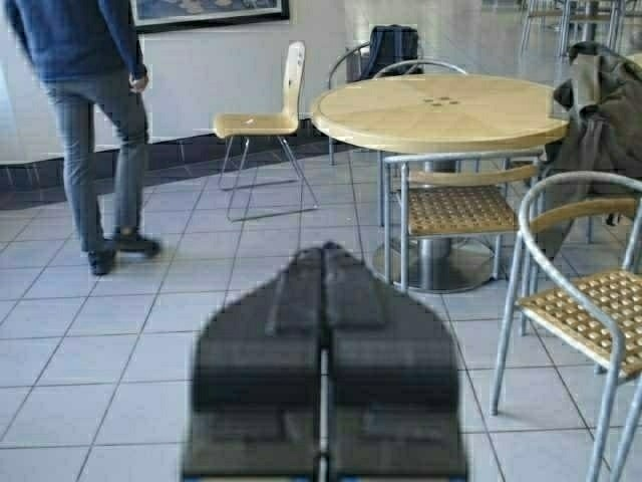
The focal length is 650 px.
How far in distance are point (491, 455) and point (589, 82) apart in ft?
3.620

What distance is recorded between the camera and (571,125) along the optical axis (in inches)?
77.09

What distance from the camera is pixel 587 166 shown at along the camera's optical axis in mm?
1951

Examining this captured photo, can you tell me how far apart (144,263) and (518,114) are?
5.055ft

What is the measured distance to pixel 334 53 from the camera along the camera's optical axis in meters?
3.695

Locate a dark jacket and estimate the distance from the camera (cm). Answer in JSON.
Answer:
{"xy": [602, 111], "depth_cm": 191.6}

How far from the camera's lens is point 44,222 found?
3.012 meters

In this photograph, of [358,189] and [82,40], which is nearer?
[82,40]

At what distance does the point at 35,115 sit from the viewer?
324.8cm

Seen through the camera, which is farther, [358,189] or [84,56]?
[358,189]

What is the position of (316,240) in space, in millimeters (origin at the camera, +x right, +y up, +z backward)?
(-124, -62, -2716)

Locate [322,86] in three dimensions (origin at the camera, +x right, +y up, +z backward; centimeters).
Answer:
(-13.7, 80.7, -376.2)

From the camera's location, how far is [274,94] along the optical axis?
364.7 cm

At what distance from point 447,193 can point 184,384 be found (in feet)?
3.424

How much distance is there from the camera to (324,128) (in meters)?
2.101

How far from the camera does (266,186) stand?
10.778 ft

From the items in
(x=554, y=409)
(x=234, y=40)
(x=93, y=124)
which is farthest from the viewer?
(x=234, y=40)

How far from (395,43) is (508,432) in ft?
7.614
